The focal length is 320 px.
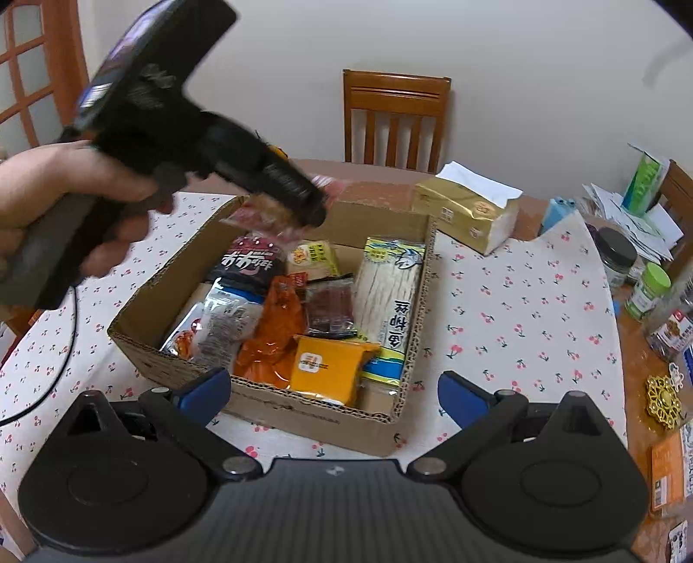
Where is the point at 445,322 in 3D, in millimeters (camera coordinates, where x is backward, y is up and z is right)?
(-326, -26, 117)

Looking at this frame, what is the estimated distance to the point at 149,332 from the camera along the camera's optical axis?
0.283 m

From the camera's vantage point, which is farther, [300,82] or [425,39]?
[300,82]

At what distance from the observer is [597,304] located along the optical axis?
0.969 ft

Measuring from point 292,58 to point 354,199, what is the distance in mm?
923

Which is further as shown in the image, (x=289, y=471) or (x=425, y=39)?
(x=425, y=39)

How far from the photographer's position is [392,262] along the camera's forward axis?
0.327 metres

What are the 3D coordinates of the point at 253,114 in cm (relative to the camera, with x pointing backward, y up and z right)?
(-120.8, 79.4, -35.3)

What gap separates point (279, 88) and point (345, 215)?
1067 mm

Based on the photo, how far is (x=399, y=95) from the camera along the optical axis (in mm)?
947

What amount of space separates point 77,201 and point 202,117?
0.074 meters

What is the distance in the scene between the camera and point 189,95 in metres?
1.193

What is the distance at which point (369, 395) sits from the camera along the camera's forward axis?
0.259 metres

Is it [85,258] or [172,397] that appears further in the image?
[85,258]

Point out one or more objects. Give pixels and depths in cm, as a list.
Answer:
- long pale noodle pack (386, 303): 30.0 cm
- orange wrapper (277, 329): 27.9 cm
- yellow pouch (325, 368): 23.4 cm
- cardboard box (303, 416): 20.3 cm
- black bag (249, 264): 33.3 cm
- white cloth (520, 312): 32.9 cm

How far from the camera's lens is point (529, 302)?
340mm

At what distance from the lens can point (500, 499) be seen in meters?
0.042

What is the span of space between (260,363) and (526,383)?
0.821ft
